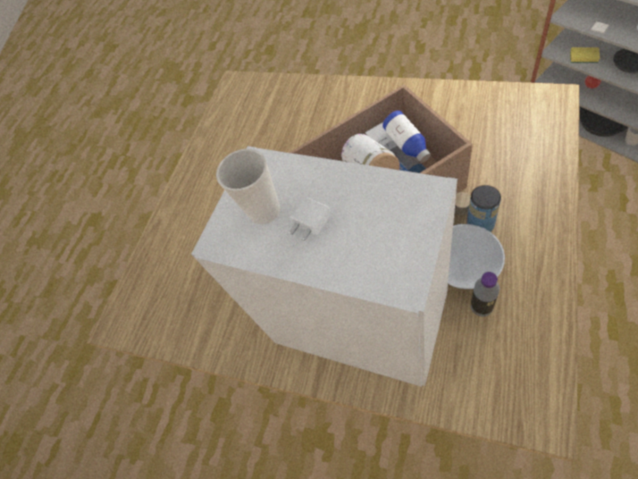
| range offset the bottle at pixel [485, 294] behind the cup at pixel [245, 174] | 22.9 cm |
| depth at the can at pixel [483, 206] | 100.1 cm |
| d(the can at pixel [483, 206], the bottle at pixel [485, 294]) | 20.5 cm |
| sensor-to-surface at [4, 416] distance | 210.8 cm |
